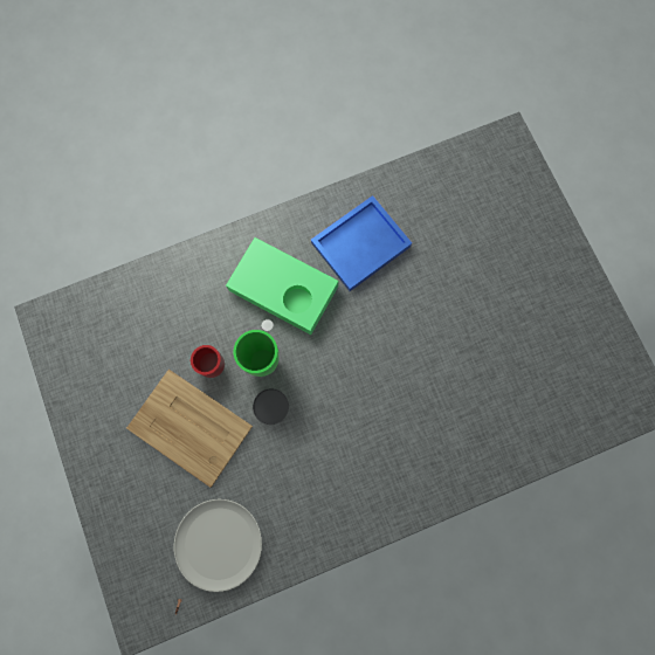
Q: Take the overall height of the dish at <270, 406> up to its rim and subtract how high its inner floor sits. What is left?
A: About 0.7 cm.
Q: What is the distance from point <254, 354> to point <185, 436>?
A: About 18.1 cm.
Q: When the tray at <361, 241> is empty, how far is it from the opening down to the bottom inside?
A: About 1.3 cm.
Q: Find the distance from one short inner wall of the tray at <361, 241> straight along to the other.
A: About 12.3 cm.
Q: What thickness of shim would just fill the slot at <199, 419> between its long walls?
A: About 2.2 cm.
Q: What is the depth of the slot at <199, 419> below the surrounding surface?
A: About 0.6 cm.
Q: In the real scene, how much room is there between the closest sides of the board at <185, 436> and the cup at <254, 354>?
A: About 7.5 cm.
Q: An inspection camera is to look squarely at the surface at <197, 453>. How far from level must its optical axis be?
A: About 90°.
